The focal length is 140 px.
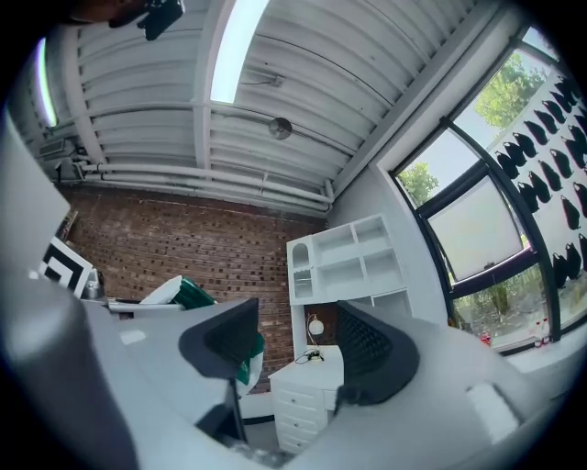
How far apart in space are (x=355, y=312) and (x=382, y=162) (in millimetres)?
1800

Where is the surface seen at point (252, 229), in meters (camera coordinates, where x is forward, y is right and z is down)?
(1.636, -0.520, -0.033)

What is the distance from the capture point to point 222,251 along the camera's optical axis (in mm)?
1376

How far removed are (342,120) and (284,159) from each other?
31.58 inches

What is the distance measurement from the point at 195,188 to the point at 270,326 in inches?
68.87

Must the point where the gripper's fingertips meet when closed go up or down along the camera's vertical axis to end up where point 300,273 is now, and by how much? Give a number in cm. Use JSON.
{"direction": "down", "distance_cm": 31.7}

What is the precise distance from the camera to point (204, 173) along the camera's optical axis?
124.5cm

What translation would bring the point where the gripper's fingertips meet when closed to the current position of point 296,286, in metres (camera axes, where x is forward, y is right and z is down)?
(1.103, 0.017, 0.439)

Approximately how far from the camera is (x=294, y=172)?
5.932 feet

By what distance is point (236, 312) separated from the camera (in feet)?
0.229

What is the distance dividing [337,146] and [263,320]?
207.4cm

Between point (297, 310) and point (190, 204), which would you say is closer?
point (297, 310)

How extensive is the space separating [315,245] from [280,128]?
1087mm

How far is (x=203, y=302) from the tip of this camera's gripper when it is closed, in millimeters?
129

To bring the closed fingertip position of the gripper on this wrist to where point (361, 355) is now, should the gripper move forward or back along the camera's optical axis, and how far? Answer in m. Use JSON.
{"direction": "back", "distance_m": 0.050}

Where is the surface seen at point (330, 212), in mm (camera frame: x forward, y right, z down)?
(2112, 545, -315)

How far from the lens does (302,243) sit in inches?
53.09

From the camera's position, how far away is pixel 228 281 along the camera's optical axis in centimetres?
127.0

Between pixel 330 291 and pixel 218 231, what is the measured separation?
4.457ft

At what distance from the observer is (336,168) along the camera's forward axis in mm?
1774

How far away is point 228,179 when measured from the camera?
1347mm

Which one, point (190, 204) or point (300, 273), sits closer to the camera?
point (300, 273)

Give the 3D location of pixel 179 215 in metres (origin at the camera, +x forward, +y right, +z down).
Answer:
(1.342, -1.363, -0.204)

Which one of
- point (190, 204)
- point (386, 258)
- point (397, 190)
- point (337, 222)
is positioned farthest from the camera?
point (337, 222)

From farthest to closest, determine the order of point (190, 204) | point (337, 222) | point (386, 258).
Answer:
point (337, 222), point (190, 204), point (386, 258)

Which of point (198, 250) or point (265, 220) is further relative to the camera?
point (265, 220)

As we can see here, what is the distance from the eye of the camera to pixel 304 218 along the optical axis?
202.7 centimetres
